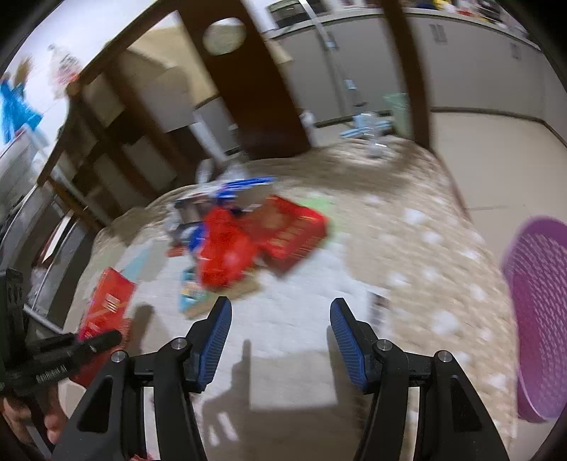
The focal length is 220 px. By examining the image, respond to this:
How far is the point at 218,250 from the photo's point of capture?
0.190m

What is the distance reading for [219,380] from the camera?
14.5 cm

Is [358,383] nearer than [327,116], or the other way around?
[358,383]

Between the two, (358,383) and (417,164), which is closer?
(358,383)

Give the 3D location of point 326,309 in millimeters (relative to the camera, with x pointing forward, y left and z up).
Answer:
(151, -34, -47)

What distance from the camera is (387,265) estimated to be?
149mm

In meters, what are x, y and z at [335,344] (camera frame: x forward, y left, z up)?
(0.132, -0.037, -0.066)

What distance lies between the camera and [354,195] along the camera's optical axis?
0.711 ft

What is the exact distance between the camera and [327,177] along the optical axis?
252mm

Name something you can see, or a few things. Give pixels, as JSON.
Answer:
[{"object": "purple basket", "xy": [539, 319]}]

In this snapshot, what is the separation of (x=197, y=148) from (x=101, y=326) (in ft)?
1.122

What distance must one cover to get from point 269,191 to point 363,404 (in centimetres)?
23.9

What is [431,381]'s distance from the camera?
0.054 meters

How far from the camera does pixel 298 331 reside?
15.0 cm

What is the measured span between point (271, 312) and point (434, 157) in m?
0.224

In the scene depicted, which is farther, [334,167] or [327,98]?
[327,98]

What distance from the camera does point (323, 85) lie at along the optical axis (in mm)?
1084

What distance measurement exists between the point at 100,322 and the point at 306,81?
4.901ft
